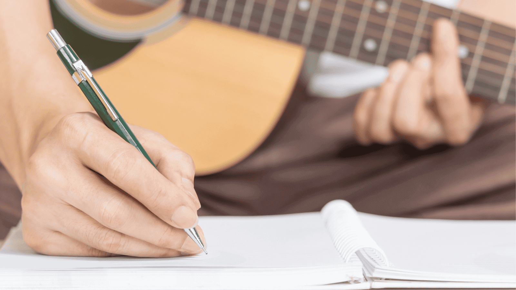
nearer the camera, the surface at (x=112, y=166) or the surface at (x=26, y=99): The surface at (x=112, y=166).
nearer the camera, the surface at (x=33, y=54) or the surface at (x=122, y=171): The surface at (x=122, y=171).
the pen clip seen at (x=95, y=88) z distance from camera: 20.8 centimeters.
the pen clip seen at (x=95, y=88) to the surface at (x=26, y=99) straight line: 9.7 centimeters.
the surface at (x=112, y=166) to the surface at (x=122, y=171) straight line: 0.5 centimeters.
